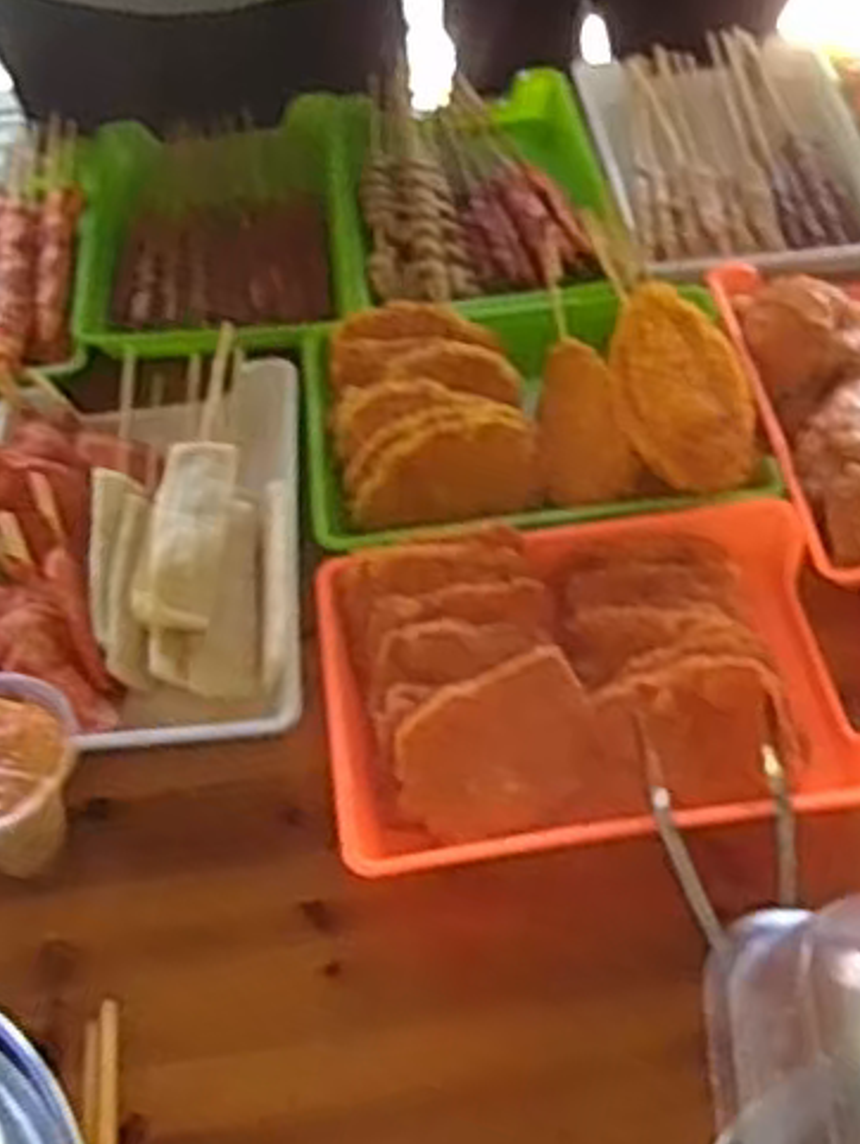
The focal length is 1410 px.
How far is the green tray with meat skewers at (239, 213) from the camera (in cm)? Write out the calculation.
Edge pixels: (76, 232), (365, 232)
True size ≈ 23.5 cm
Size in pixels = 365 - 76 = 289 px
Depth = focal length * true size / size in pixels = 1410 * 23.5 / 289 = 114.7 cm
